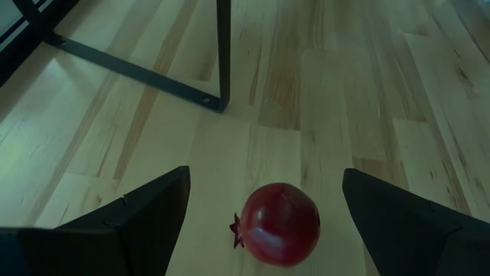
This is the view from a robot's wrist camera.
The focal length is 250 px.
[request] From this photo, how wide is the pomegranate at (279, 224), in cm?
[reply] About 4.6 centimeters.
